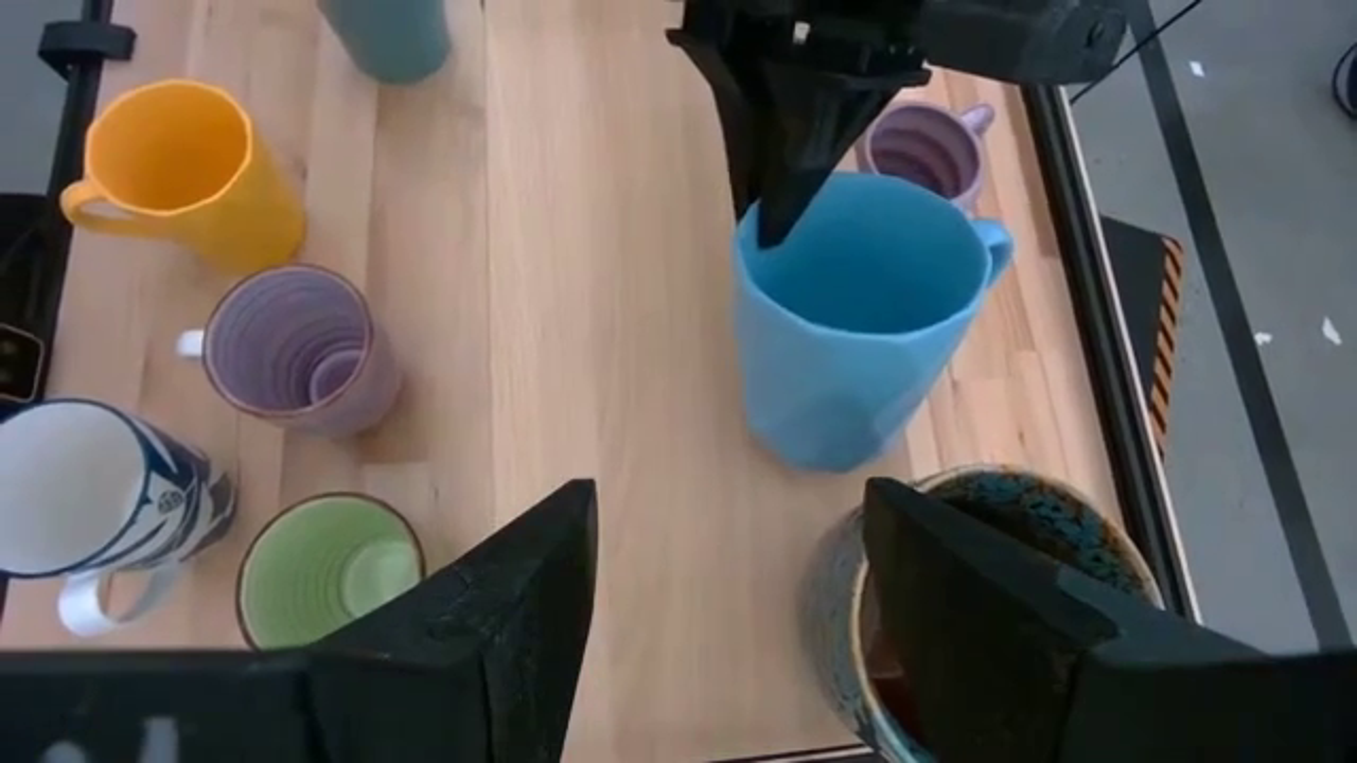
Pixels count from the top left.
Q: To correct an aim that landed on the lavender mug seen at (x=289, y=346) when the blue mug seen at (x=859, y=297) was the target, which way in the image should it move, left or right?
A: right
Q: Suppose the lavender mug seen at (x=289, y=346) was accidentally set down in the blue mug seen at (x=859, y=297)'s spot. To return it, should it go left or right in this view?
A: left
